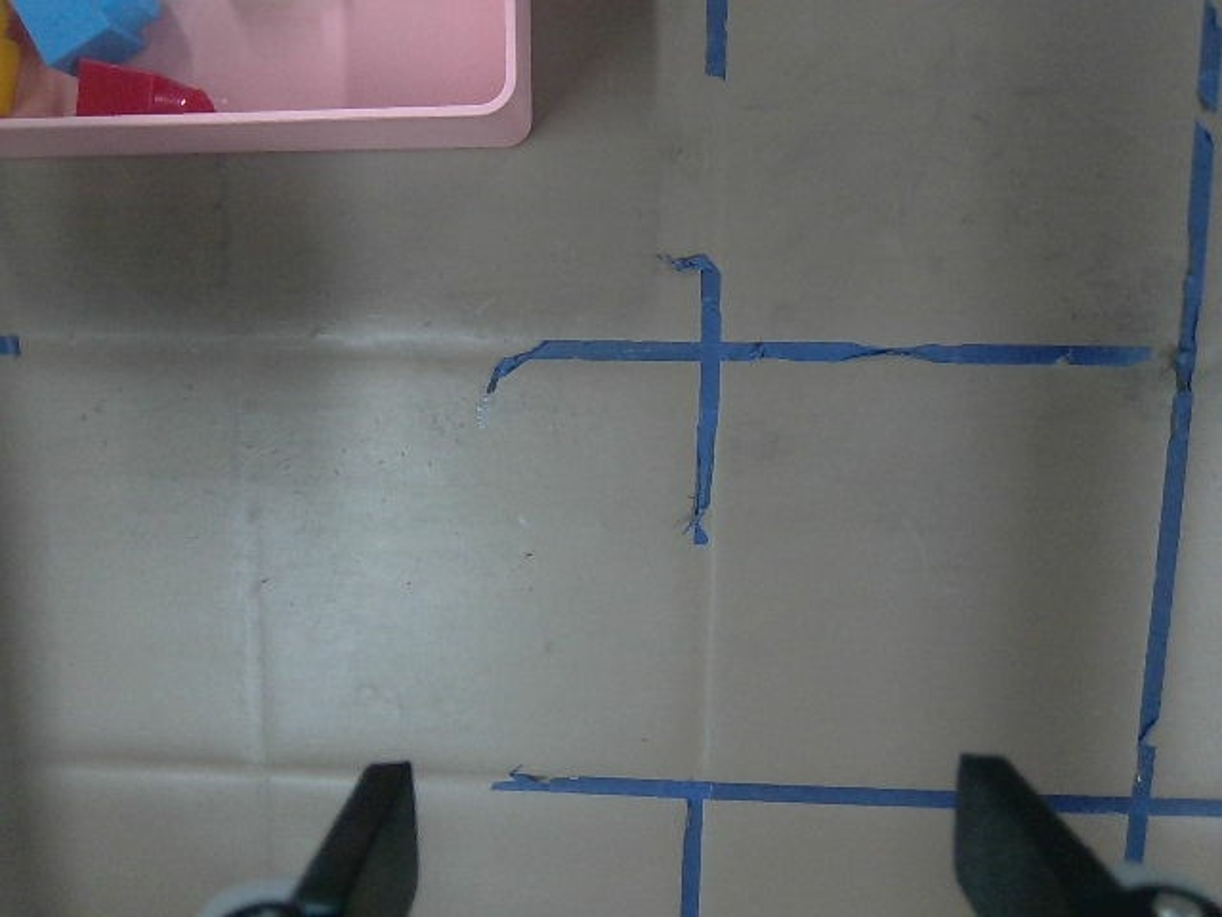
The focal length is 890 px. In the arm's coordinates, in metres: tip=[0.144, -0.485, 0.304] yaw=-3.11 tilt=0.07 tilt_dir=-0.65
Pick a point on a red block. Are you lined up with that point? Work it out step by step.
Red block: pixel (107, 90)
Going straight down, the gripper lands at: (672, 528)
Gap right in the picture ≈ -0.268 m
Gap up in the picture ≈ 0.223 m
Picture right, in the arm's axes = (cos(yaw), sin(yaw)) = (cos(-3.11), sin(-3.11)) = (-1.000, -0.032)
Picture up, in the arm's axes = (-sin(yaw), cos(yaw)) = (0.032, -1.000)
Move = gap right × picture right + gap up × picture up = -0.268 × (-1.000, -0.032) + 0.223 × (0.032, -1.000) = (0.275, -0.214) m
Goal = tip + move = (0.144, -0.485) + (0.275, -0.214) = (0.419, -0.699) m
Distance to move = √(0.275² + (-0.214)²) = 0.348 m
Lined up (within 0.02 m)? 0.348 ≥ 0.02, so no
